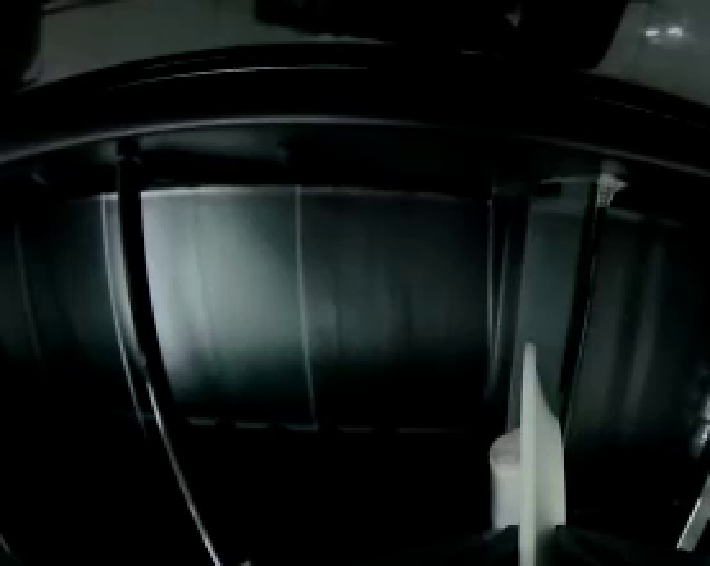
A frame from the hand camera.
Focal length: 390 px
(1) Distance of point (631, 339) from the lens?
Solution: About 9.5 inches
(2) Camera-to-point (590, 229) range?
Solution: About 5.1 inches
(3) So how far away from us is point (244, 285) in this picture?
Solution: About 17.0 inches
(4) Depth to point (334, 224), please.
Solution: About 15.7 inches
